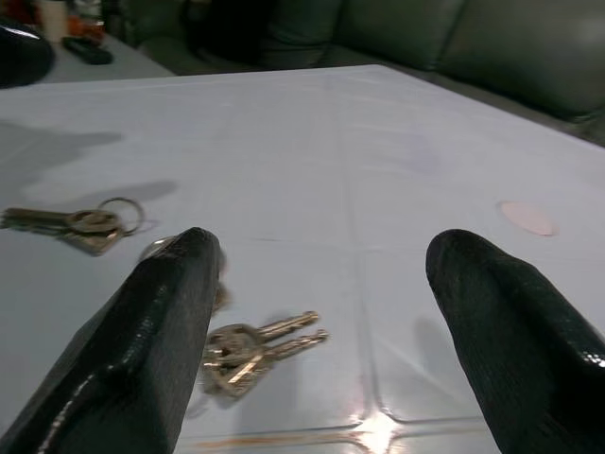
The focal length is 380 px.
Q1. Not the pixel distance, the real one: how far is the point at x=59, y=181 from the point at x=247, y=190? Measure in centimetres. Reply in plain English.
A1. ~11.7 centimetres

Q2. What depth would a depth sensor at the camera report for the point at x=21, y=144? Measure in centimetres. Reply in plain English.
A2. The point at x=21, y=144 sits about 25.8 centimetres away.

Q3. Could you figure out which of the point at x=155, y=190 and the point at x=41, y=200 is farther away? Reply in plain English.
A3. It's the point at x=155, y=190.

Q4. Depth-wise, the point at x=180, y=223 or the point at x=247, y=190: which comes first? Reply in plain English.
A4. The closer one is the point at x=180, y=223.

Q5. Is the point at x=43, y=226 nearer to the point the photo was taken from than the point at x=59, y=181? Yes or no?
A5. yes

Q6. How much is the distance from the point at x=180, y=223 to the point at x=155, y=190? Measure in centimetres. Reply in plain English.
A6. Best guess: 3.9 centimetres.

